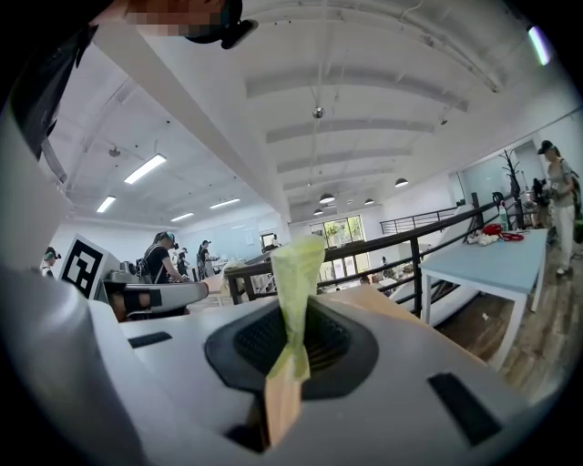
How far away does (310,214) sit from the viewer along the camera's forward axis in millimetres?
7198

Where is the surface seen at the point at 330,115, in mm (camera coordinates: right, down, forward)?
(791, -2625, 2595)

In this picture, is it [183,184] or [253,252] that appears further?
[253,252]

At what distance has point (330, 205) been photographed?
7.011 m

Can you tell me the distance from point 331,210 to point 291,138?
4487 millimetres

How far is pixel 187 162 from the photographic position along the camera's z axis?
2966mm

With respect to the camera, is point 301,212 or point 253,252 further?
point 301,212

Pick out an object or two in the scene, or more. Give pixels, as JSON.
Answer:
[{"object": "cloth", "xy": [297, 264]}]

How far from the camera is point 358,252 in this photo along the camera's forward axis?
0.946m

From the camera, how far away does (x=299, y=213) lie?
23.818 ft

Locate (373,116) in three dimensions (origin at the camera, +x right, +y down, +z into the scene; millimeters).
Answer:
(1991, -2892, 2688)

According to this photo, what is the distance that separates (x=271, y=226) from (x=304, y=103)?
4.335 m

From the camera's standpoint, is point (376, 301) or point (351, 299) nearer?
point (376, 301)

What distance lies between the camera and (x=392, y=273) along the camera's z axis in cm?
638.8

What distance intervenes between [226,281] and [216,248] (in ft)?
17.130

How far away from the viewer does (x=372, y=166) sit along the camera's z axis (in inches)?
197.66

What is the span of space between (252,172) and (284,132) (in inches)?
76.96

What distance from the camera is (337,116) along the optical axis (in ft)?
8.756
